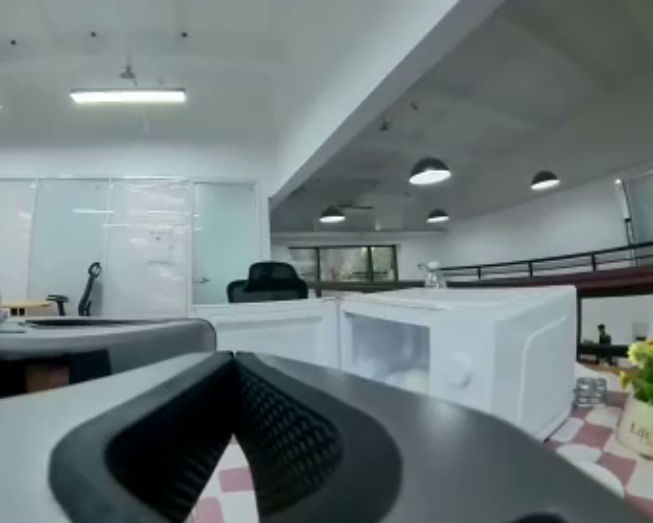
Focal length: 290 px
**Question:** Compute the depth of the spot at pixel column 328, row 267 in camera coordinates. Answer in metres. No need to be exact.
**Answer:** 5.64 m.

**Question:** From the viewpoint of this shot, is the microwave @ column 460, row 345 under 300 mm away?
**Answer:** No.

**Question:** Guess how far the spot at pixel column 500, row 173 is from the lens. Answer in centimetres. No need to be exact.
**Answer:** 494 cm.

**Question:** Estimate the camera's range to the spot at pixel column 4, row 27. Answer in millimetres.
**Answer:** 1200 mm.

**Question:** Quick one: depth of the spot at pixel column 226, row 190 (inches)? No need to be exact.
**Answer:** 140 in.

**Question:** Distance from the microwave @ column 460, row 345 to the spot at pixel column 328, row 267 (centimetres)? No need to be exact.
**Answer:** 525 cm.

